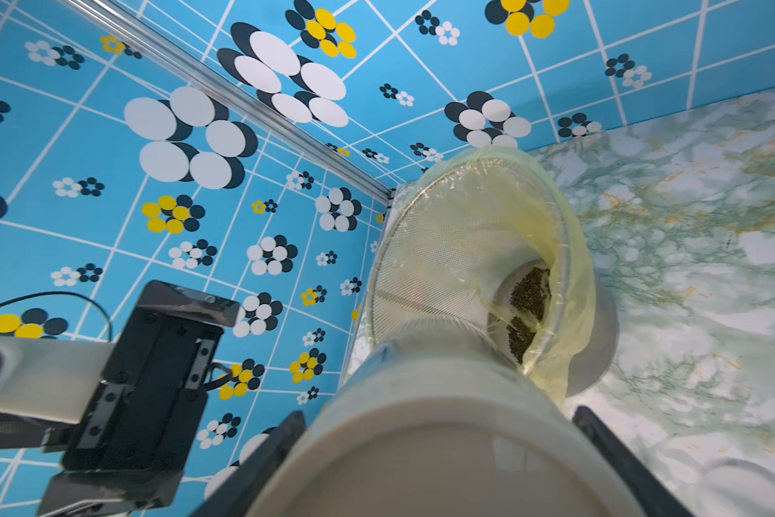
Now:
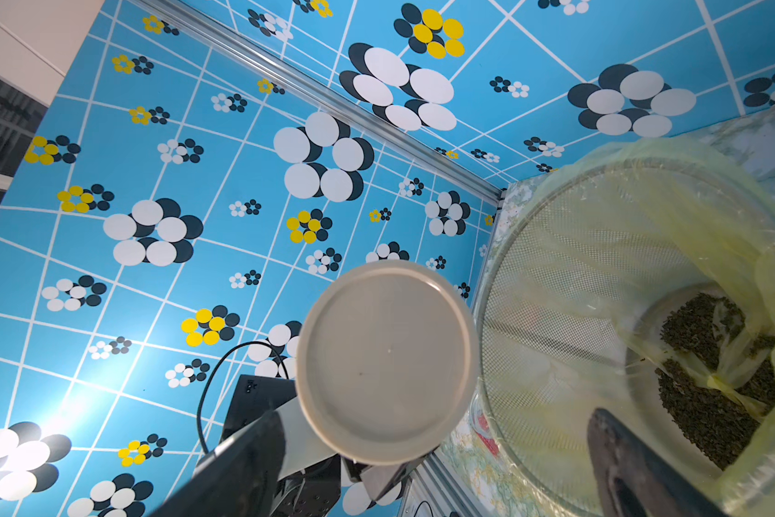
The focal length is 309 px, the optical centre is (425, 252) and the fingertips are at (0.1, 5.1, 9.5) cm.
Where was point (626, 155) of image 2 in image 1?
[478, 155]
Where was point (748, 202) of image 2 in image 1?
[540, 186]
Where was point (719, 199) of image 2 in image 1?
[527, 185]
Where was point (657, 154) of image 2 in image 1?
[496, 155]
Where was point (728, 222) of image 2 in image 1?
[532, 200]
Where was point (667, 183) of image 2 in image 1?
[502, 176]
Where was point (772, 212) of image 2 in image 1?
[551, 193]
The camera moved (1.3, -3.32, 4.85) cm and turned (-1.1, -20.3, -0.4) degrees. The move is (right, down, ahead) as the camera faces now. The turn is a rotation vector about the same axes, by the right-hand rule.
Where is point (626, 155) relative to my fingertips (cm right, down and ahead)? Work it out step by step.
Match in image 1: (478, 155)
Lens distortion: small, but non-square pixels can throw off triangulation
Depth ≈ 26.0 cm
Right of the camera ≈ 16.9 cm
Down from the camera ≈ -7.6 cm
Offset = (right, down, depth) - fingertips = (16.9, -7.6, 26.0) - (0.1, 5.1, 9.5) = (16.8, -12.7, 16.5) cm
Between the fingers? no
